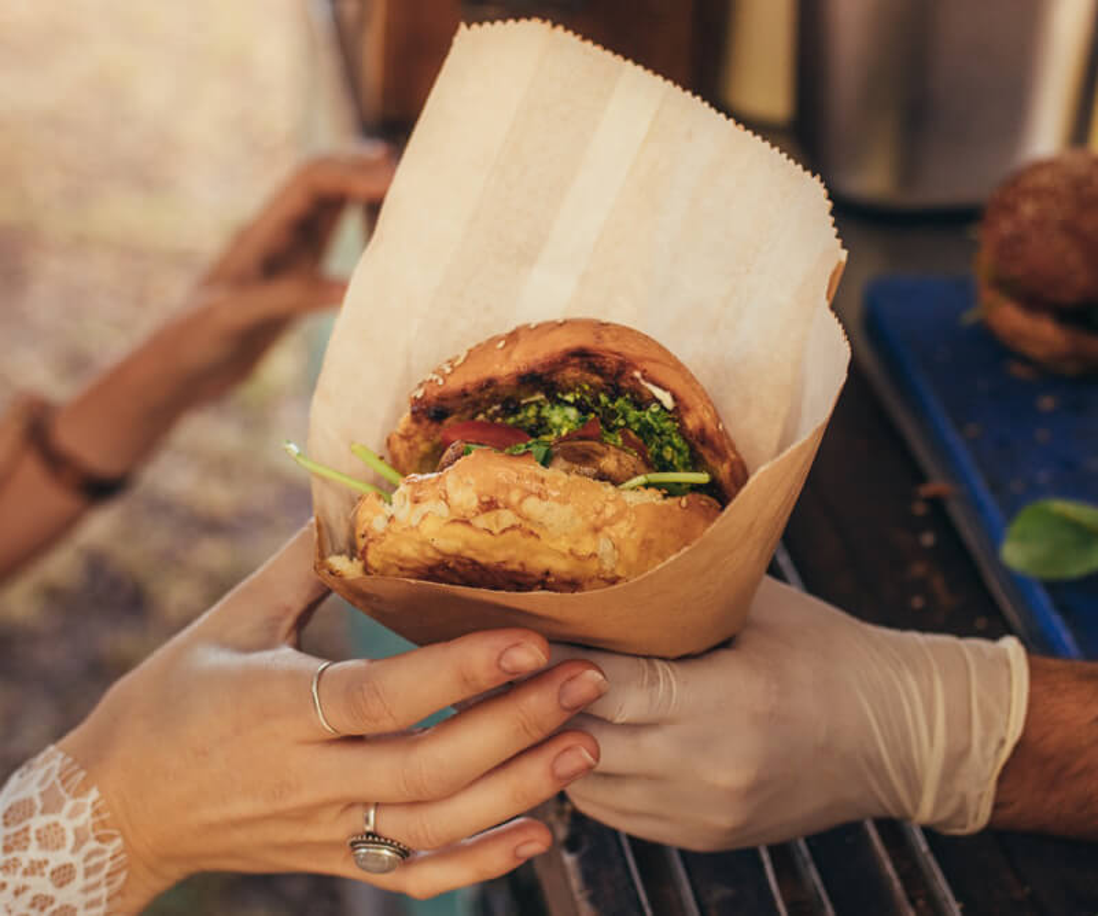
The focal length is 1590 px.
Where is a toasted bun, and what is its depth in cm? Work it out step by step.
Position in the image: (522, 526)
Edges: (354, 526), (706, 526)
Size in the image = 706 - 354 = 352 px
Physical size: about 9.9 cm
Depth = focal length * physical size / size in the image = 1590 * 9.9 / 352 = 44.7 cm
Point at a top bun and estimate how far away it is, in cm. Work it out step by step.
Position in the image: (563, 371)
Edges: (420, 385), (708, 396)
Size in the image = sqrt((708 - 420)^2 + (396 - 385)^2) = 288 px
Physical size: about 8.9 cm
Depth = focal length * physical size / size in the image = 1590 * 8.9 / 288 = 49.1 cm
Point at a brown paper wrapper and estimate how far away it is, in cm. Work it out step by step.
Position in the image: (605, 246)
Edges: (562, 32), (627, 647)
Size in the image = sqrt((627 - 562)^2 + (647 - 32)^2) = 618 px
Physical size: about 20.2 cm
Depth = focal length * physical size / size in the image = 1590 * 20.2 / 618 = 52.0 cm
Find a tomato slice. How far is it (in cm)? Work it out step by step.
Position in the image: (482, 434)
Edges: (439, 433), (529, 437)
Size in the image = sqrt((529 - 439)^2 + (437 - 433)^2) = 90 px
Physical size: about 2.8 cm
Depth = focal length * physical size / size in the image = 1590 * 2.8 / 90 = 49.5 cm
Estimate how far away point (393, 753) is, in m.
0.474
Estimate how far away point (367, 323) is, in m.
0.533
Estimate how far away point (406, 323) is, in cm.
53.5
